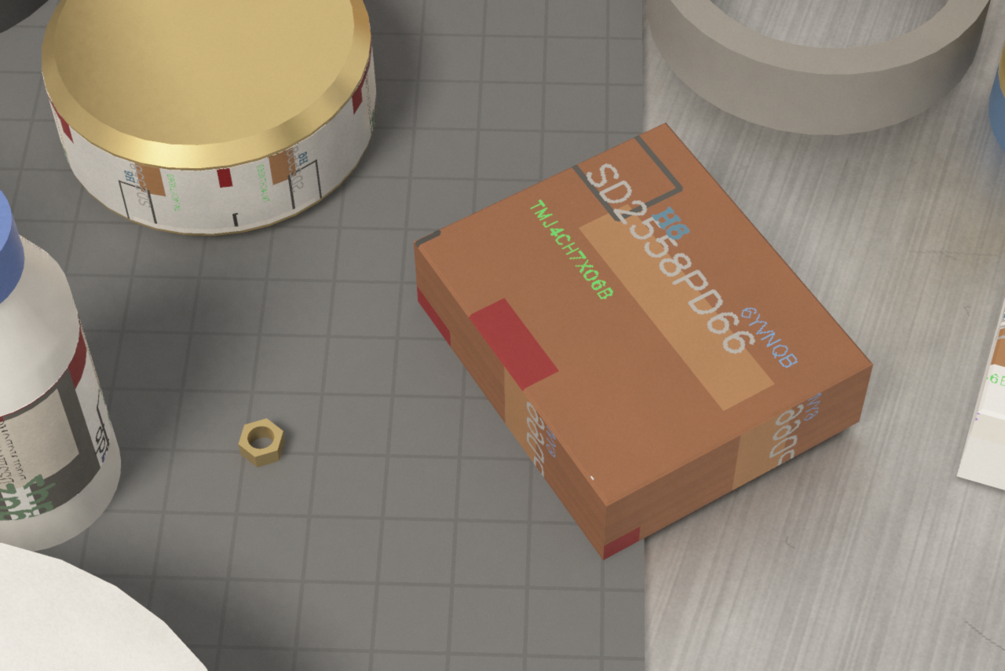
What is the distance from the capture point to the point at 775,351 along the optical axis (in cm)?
47.6

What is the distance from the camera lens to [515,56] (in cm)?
56.6

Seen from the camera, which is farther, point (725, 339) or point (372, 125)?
point (372, 125)

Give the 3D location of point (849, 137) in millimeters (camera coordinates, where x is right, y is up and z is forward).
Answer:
(94, 53, 552)

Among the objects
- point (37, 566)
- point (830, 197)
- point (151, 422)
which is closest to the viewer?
point (37, 566)

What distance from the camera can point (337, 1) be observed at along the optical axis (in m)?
0.531

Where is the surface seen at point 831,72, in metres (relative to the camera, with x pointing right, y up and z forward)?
(0.086, 0.068, 0.533)

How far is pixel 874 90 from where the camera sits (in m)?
0.539

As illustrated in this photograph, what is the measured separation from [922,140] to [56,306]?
0.799 feet

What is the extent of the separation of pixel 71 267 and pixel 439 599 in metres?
0.136

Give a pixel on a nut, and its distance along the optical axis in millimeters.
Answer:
(260,432), 493 millimeters

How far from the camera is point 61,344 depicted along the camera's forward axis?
433 millimetres

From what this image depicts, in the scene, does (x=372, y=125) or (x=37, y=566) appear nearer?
(x=37, y=566)

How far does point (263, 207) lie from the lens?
20.51 inches

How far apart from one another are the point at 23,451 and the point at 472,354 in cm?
11.1

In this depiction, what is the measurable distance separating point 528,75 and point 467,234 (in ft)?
0.268

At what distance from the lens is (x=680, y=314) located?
483 mm

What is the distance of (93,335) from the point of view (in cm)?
51.3
